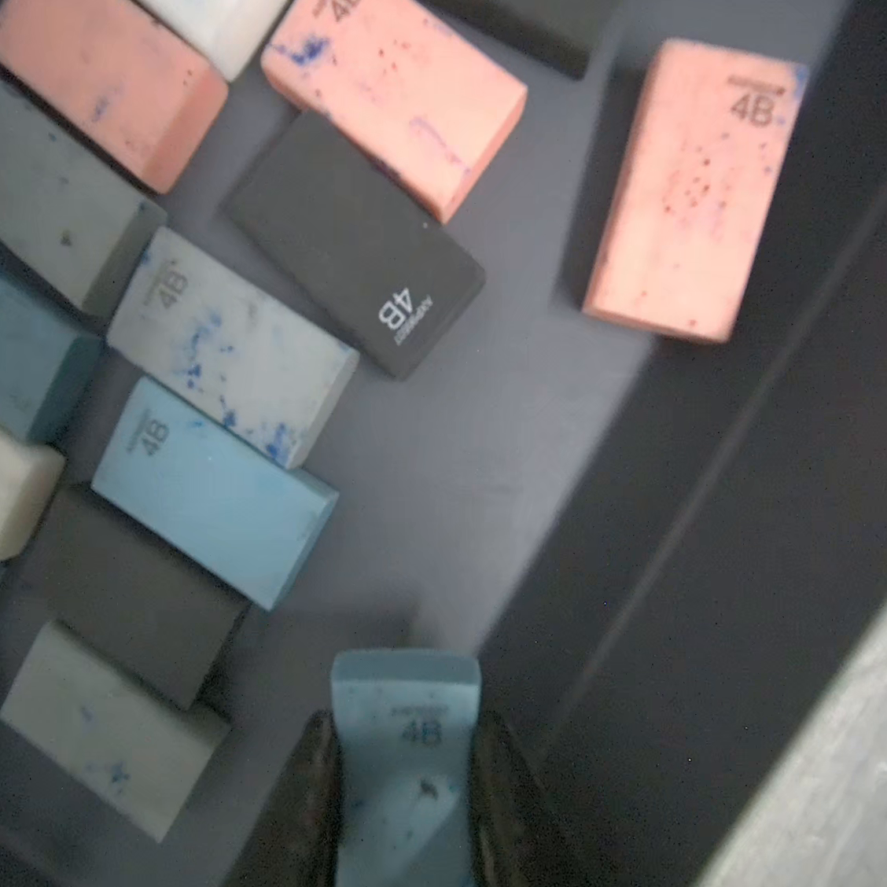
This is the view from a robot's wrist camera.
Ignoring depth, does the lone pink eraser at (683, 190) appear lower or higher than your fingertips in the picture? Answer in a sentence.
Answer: The lone pink eraser at (683, 190) is higher in the picture.
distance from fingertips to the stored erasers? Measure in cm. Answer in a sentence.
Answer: The Euclidean distance from the gripper fingertips to the stored erasers is 8.6cm.
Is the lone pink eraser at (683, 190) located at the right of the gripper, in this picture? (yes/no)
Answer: yes
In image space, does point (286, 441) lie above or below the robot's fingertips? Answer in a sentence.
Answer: In the photo, point (286, 441) is above the robot's fingertips.
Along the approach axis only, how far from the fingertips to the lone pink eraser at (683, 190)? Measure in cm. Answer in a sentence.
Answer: The remaining forward travel before the fingers are even with the lone pink eraser at (683, 190) is 3.9cm.
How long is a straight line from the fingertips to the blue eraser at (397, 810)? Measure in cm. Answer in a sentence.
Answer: The gap from the gripper tips to the blue eraser at (397, 810) is around 1.1cm.
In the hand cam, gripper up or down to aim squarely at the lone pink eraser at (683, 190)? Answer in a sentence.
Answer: In the wrist camera image, pointing straight at the lone pink eraser at (683, 190) requires the gripper to move up.
